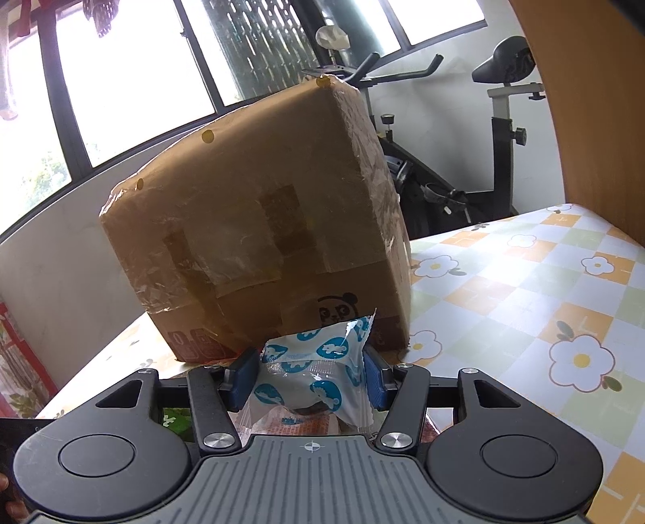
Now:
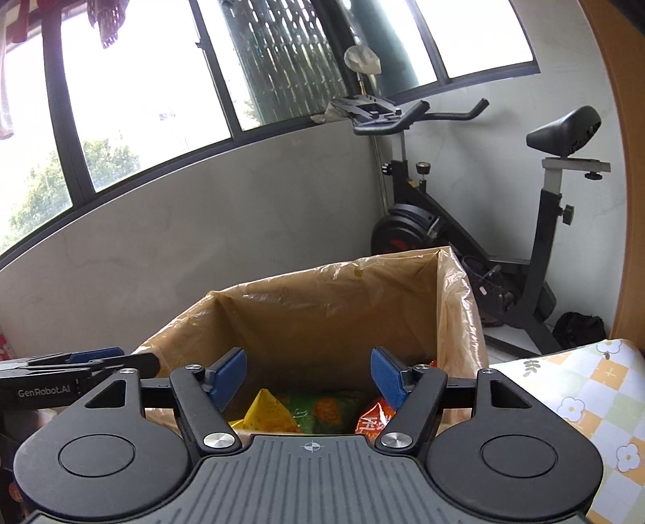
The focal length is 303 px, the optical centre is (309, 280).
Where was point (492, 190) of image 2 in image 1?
[457, 137]
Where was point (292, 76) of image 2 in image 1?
[269, 58]
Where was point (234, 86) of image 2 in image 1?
[216, 69]
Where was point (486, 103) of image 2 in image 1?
[441, 58]
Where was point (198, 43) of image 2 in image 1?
[181, 33]
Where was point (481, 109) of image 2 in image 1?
[437, 63]
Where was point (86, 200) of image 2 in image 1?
[84, 174]
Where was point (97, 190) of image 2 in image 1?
[94, 165]
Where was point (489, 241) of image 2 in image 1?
[461, 187]
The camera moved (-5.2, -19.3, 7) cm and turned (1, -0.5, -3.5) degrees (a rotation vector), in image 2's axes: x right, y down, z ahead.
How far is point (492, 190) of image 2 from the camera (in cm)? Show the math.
In image 1: (457, 137)
Lens distortion: too large to triangulate
Depth ~ 100.7 cm
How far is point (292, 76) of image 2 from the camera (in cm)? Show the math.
In image 1: (269, 58)
Lens distortion: too large to triangulate
Depth ~ 141.3 cm
